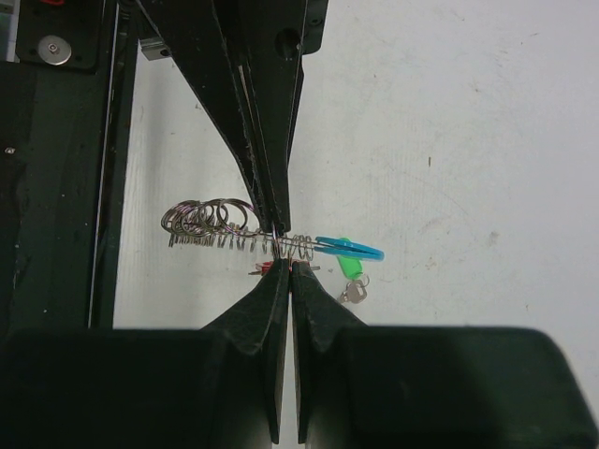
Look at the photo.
closer to camera: pixel column 136, row 80 or pixel column 449, row 334?
1: pixel column 136, row 80
2: pixel column 449, row 334
2
Tell me the depth offset from pixel column 75, row 304 to pixel column 449, row 26.
1: 6 centimeters
2: 3 centimeters
3: 13 centimeters
3
Which is nearer to the camera, would you say: pixel column 519, row 211 or pixel column 173, row 88?
1: pixel column 173, row 88
2: pixel column 519, row 211
1
Please determine how far apart pixel column 519, row 211 and pixel column 136, row 80 are.
1: 102 centimeters
2: 49 centimeters
2
Say the depth of pixel column 400, row 121.
1: 45 centimeters
2: 139 centimeters
3: 65 centimeters
4: 95 centimeters
1
